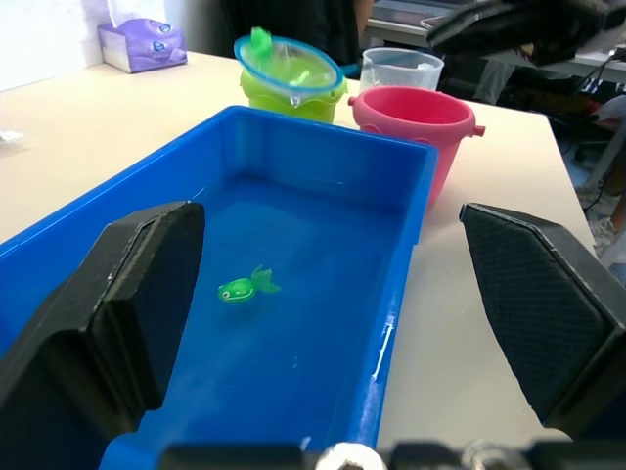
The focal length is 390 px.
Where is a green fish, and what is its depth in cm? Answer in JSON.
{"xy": [242, 289], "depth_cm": 24.2}
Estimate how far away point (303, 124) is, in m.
0.327
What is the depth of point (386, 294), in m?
0.184
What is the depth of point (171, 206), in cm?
8.2
